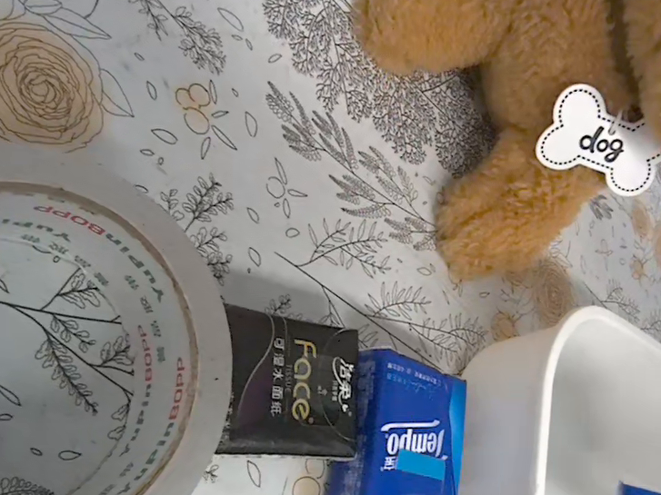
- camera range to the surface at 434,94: 0.331 m.
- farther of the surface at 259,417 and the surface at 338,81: The surface at 338,81.
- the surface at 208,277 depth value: 0.182 m.
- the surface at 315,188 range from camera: 0.271 m.
